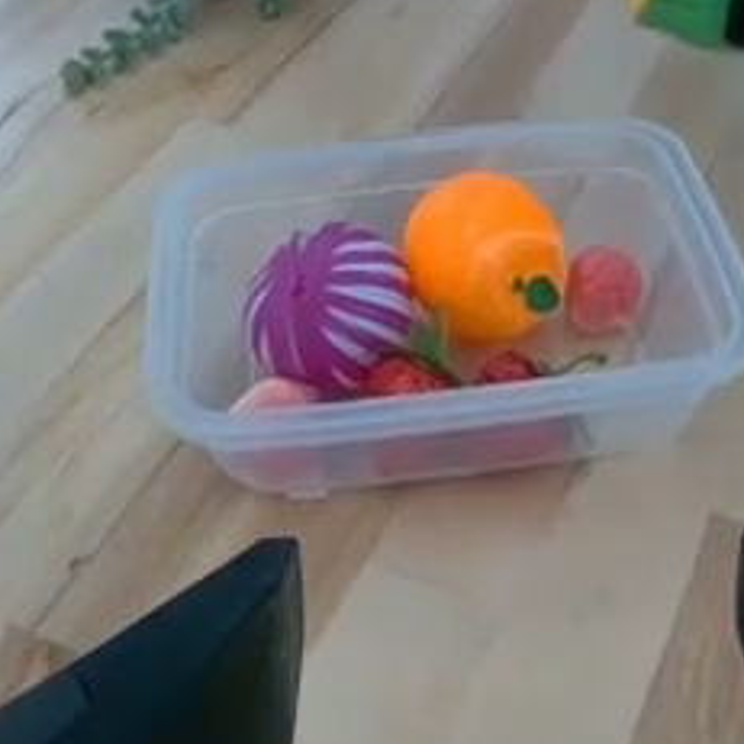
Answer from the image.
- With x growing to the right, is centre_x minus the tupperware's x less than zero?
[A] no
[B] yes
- B
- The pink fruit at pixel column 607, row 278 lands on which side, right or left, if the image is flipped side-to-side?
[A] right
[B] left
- B
